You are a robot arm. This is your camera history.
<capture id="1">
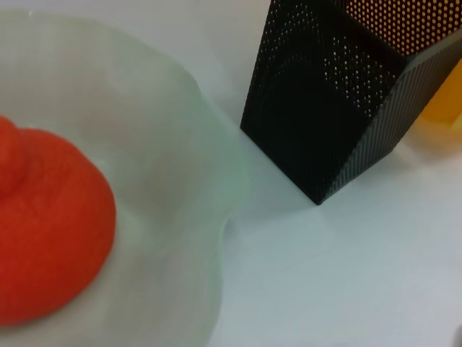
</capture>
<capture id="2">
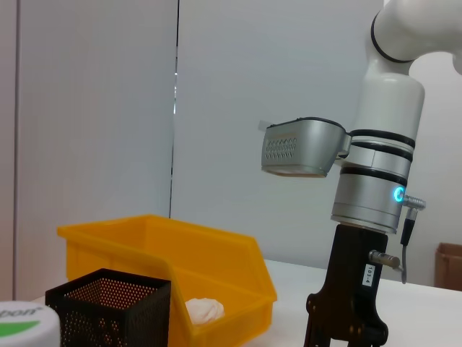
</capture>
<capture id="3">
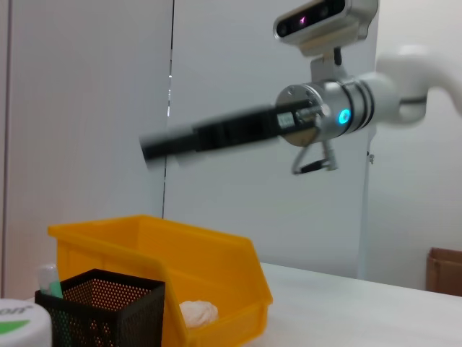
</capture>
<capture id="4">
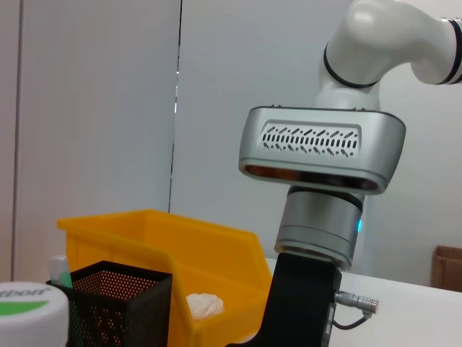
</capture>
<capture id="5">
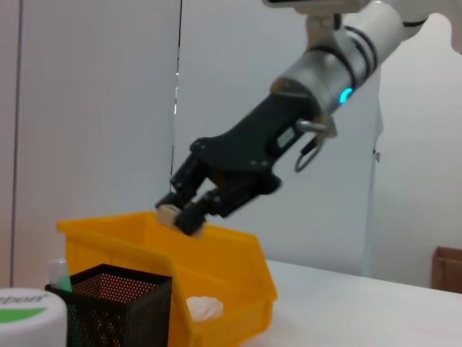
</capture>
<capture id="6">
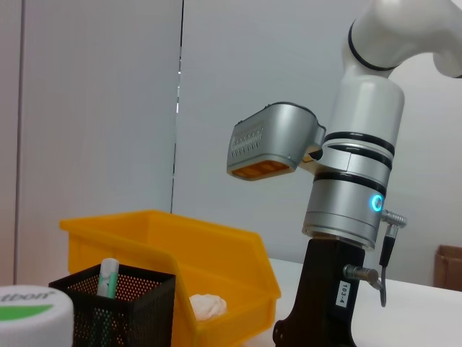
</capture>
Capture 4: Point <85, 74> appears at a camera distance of 26.6 in.
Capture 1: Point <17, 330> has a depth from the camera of 7.9 in.
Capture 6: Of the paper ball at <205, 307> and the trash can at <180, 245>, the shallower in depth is the paper ball.
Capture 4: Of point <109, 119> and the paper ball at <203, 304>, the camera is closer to the paper ball at <203, 304>.
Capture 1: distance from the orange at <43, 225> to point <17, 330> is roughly 2.3 in
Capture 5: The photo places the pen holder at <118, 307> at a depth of 12.3 in.
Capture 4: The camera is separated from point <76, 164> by 26.4 in.
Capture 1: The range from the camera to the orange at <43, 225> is 7.1 in.
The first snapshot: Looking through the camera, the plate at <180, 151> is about 9.1 in away.
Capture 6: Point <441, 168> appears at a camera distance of 87.4 in.
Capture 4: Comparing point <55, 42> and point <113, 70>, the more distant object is point <113, 70>.
